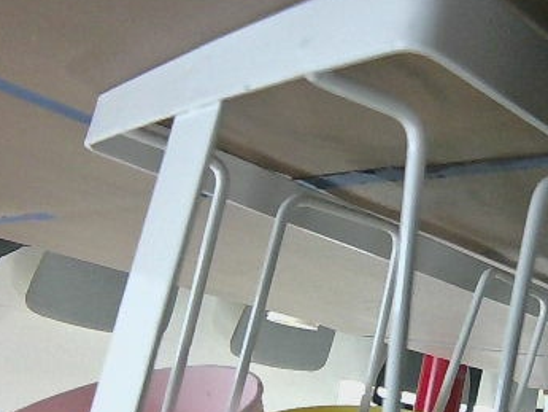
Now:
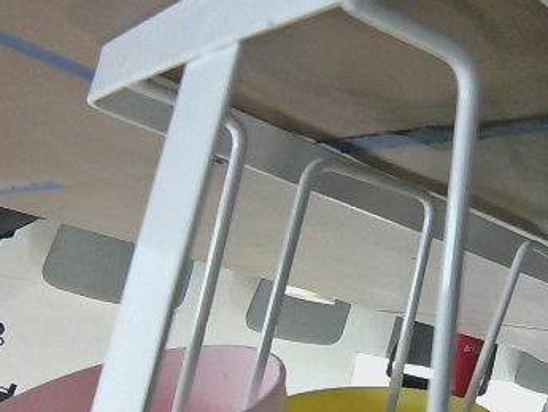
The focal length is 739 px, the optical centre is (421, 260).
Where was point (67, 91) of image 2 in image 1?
[65, 134]
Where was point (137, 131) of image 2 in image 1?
[130, 170]
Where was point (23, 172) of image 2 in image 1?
[15, 203]
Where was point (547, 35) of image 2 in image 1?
[485, 96]
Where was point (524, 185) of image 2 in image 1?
[483, 218]
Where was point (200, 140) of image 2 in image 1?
[188, 181]
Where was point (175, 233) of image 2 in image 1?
[164, 265]
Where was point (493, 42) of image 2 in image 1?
[440, 99]
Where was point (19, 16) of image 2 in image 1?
[24, 70]
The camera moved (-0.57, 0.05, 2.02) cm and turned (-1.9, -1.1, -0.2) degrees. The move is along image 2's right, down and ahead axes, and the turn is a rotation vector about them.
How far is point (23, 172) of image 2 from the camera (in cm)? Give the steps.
Same point in image 1: (15, 203)
Lens distortion: small
Corrected for the turn = (15, 203) rotated by (1.9, 1.1, 0.2) degrees = (32, 178)
Shift in x = 32 - 23 = 9 px, too small to triangulate
Depth by eye: about 37.7 cm
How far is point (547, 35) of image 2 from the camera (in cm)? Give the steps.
Same point in image 1: (485, 96)
Lens distortion: small
Corrected for the turn = (485, 96) rotated by (1.9, 1.1, 0.2) degrees = (501, 70)
Shift in x = 501 - 547 = -46 px
Pixels from centre = 501 - 421 = 80 px
Depth = (focal length * move right - pixels from centre * move ahead) / shift = (739 * (-0.57) - 80 * 2.02) / (-46) = (-421.23 - 161.6) / (-46) = -582.83 / (-46) = 12.7 cm
